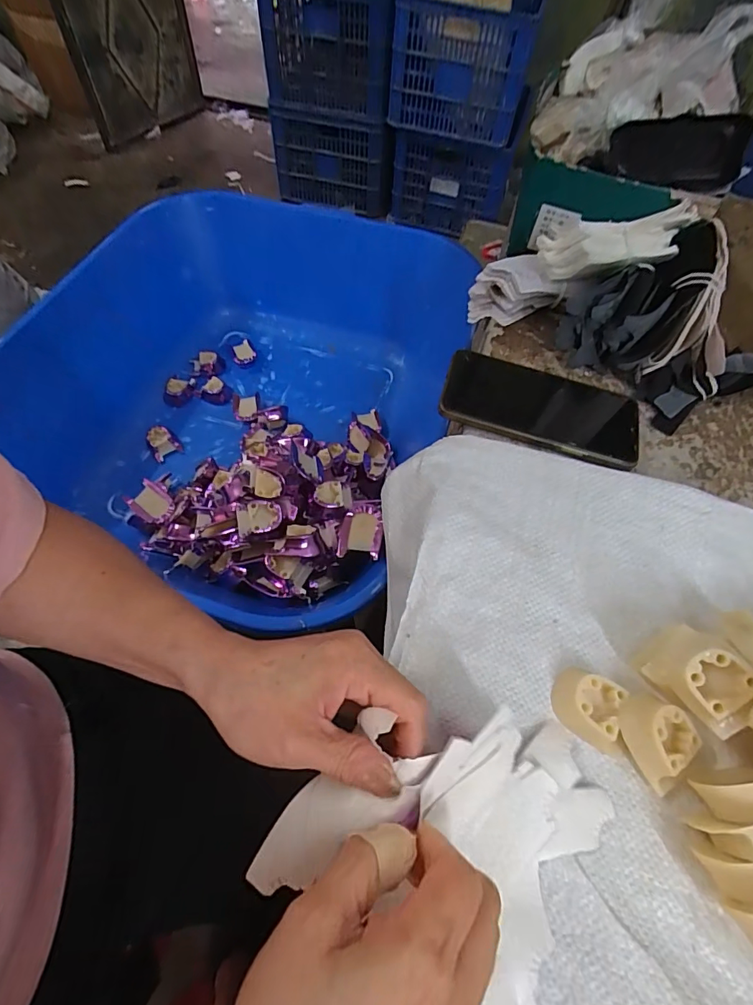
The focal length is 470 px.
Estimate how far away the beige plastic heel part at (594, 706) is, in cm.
27.3
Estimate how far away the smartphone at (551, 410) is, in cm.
38.8
